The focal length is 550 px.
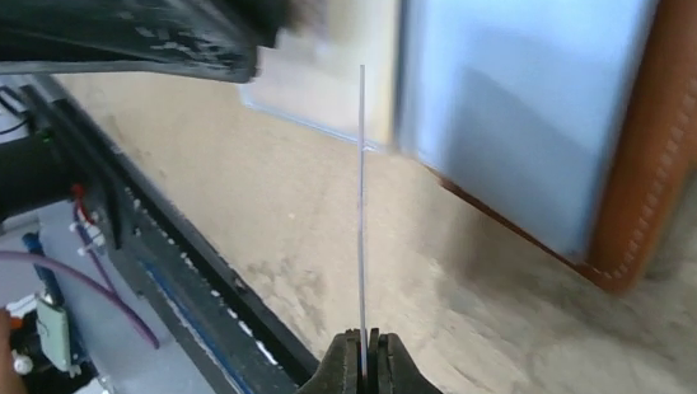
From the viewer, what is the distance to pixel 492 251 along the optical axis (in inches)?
6.36

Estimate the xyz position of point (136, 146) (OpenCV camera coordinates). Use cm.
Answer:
(-14.2, -3.3, 38.0)

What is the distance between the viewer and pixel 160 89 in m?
0.311

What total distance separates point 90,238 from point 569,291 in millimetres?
539

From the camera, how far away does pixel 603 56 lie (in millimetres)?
98

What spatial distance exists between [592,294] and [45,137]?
1.596ft

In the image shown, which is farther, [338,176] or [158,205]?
[158,205]

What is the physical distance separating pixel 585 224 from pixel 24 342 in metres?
2.038

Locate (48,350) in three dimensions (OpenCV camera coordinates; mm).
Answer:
(-518, 266, 970)

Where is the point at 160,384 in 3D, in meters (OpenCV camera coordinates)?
(-0.194, 0.195, 0.575)

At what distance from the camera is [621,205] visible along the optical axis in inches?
4.27

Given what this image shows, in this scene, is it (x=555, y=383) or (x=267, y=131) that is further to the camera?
(x=267, y=131)

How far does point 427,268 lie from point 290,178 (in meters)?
0.078

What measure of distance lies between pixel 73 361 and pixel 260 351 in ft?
2.555

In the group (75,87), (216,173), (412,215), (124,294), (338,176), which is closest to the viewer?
(412,215)

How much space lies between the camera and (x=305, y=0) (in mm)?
159

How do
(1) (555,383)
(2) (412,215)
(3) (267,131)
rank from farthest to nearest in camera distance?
(3) (267,131) > (2) (412,215) > (1) (555,383)

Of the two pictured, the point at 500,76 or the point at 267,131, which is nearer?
the point at 500,76

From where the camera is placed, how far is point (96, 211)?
47.7cm

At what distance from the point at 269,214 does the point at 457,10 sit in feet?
0.531

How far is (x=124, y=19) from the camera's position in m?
0.142

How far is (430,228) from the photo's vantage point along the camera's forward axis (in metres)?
0.180

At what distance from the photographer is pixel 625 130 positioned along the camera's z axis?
102 millimetres
